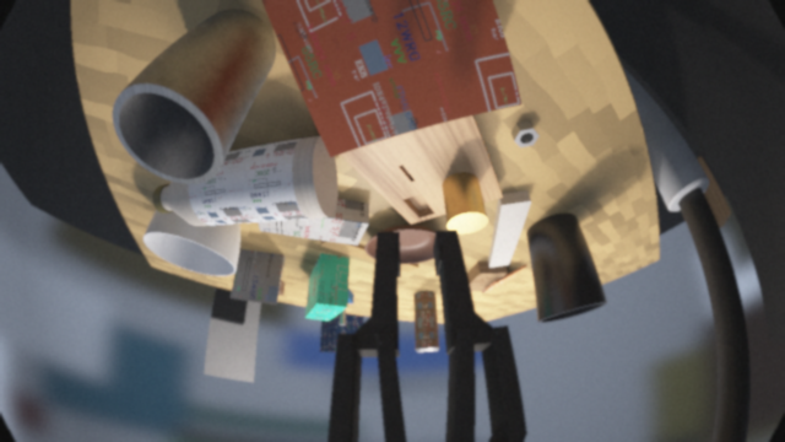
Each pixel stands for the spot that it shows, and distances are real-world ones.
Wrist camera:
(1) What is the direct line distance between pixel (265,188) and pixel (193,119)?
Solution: 70 mm.
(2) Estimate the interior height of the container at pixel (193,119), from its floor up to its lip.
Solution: 82 mm.
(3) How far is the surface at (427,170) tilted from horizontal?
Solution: 0°.
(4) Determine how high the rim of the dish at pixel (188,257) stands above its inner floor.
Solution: 56 mm.
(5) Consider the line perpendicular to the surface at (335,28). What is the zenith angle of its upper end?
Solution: 27°.
